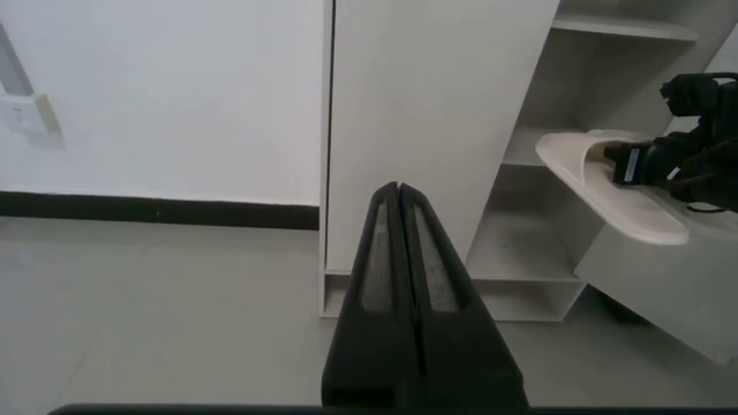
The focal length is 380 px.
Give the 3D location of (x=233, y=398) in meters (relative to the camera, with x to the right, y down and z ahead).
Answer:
(-0.199, 0.286, 0.557)

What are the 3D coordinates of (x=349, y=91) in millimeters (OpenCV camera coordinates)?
(-18, -132, 418)

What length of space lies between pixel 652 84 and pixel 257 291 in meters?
0.714

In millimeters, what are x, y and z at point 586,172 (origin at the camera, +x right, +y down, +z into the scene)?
(239, -40, 399)

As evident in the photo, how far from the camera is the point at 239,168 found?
0.741 metres

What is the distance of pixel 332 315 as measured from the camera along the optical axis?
675mm

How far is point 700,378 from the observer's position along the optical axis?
0.688m

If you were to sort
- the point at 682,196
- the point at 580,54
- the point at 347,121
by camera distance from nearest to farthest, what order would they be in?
the point at 682,196 < the point at 347,121 < the point at 580,54

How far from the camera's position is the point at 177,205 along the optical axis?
76.9cm

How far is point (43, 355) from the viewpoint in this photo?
585 millimetres

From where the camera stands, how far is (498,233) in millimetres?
707

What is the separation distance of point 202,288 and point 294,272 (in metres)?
0.173

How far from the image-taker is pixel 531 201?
0.771 m

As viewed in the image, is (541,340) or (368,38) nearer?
(368,38)

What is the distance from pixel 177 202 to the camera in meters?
0.765

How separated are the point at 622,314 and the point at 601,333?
0.076m

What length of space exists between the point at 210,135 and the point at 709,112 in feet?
2.306

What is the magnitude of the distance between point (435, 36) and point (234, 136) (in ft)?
1.475

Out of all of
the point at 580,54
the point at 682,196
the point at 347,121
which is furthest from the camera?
the point at 580,54

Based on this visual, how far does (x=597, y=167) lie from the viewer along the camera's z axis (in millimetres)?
409

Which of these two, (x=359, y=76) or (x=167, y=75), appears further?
(x=167, y=75)

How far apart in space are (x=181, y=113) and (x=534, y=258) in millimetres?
694

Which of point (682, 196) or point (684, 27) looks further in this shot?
point (684, 27)
